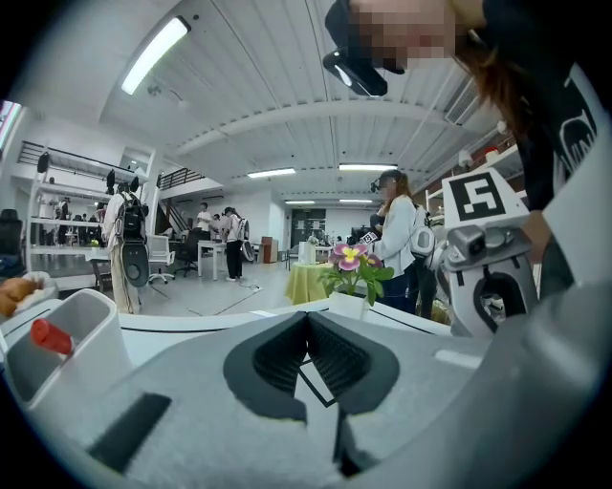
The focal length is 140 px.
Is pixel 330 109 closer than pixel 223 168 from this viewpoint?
Yes

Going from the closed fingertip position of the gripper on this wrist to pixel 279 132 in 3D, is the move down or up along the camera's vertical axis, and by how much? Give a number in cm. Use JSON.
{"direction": "up", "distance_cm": 208.2}

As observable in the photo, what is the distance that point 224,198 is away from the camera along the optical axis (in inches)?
187.02

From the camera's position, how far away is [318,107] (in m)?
1.59

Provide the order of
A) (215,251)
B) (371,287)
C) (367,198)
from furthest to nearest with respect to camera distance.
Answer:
(367,198) > (215,251) > (371,287)

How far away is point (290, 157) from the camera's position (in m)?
3.16

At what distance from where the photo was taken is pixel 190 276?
2.67m

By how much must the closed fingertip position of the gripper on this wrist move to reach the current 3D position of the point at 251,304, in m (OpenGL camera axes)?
(-0.799, -0.872, -1.816)

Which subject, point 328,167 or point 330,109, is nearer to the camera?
point 330,109

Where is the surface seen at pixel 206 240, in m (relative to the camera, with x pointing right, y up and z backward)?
(-2.584, 0.013, -3.287)

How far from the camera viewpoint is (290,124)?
6.928ft

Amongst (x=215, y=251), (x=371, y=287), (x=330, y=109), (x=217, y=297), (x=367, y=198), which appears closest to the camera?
(x=371, y=287)

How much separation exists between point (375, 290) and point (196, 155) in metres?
4.33

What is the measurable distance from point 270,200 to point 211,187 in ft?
6.81

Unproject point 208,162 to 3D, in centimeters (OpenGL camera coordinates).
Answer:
(-259.2, 207.8, -314.0)

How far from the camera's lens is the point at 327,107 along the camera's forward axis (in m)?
1.57

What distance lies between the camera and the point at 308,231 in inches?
186.90

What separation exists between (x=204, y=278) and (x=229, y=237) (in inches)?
42.99

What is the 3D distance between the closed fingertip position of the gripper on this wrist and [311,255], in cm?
155.9

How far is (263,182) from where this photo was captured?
4378 mm

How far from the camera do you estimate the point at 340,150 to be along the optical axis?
9.223 feet

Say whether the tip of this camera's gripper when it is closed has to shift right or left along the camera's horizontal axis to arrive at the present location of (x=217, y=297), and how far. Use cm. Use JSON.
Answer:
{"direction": "left", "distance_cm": 140.1}

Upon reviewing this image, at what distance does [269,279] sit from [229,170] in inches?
130.24

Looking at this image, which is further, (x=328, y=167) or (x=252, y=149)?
(x=328, y=167)

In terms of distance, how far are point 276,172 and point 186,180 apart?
164.71 inches

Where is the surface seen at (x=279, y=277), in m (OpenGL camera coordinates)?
(-0.648, -0.893, -3.402)

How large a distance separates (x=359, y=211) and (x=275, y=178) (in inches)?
112.78
